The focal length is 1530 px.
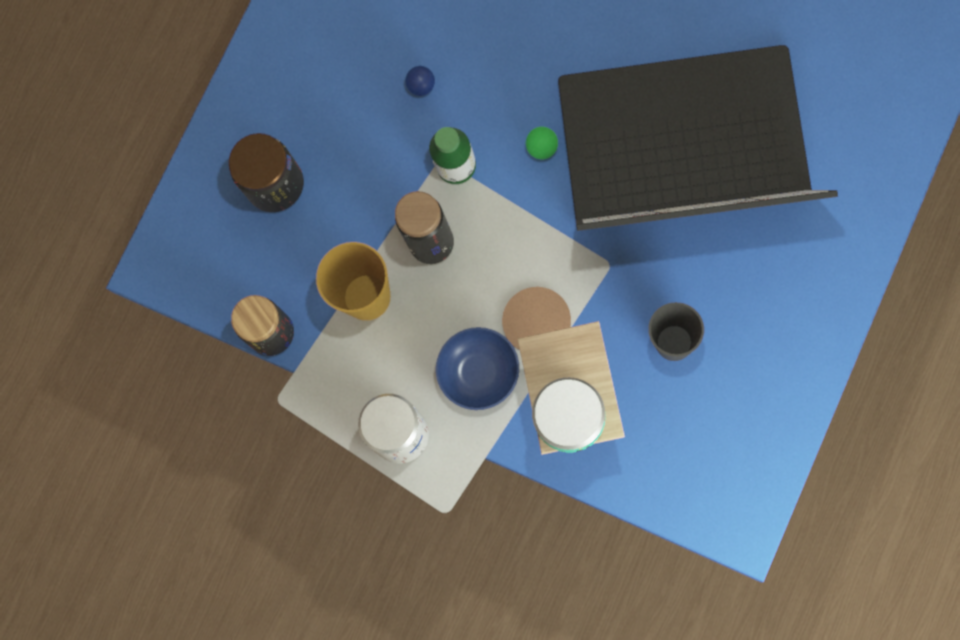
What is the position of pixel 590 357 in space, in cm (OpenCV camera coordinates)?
(13.1, 4.5, 182.3)

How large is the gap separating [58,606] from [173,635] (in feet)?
0.702

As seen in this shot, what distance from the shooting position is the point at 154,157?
2.841 m

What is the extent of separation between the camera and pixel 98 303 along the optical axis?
9.162ft

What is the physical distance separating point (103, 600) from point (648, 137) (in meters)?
1.325

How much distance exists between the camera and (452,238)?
1989 mm

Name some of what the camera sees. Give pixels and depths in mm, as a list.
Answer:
- ball (420, 80): 2024 mm
- cup (676, 330): 1958 mm

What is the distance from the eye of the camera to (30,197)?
9.344ft

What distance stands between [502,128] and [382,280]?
0.260 metres

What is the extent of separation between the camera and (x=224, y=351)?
2752 mm

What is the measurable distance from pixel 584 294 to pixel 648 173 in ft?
0.588

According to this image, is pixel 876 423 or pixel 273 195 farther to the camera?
pixel 876 423

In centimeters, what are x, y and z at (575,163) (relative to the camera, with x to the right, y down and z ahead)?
(12.5, -20.5, 200.9)

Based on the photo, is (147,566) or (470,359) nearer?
(470,359)

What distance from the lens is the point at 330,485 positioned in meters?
2.683

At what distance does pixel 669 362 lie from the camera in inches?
76.96

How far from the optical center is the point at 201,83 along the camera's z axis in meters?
2.863

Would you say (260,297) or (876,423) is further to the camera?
(876,423)
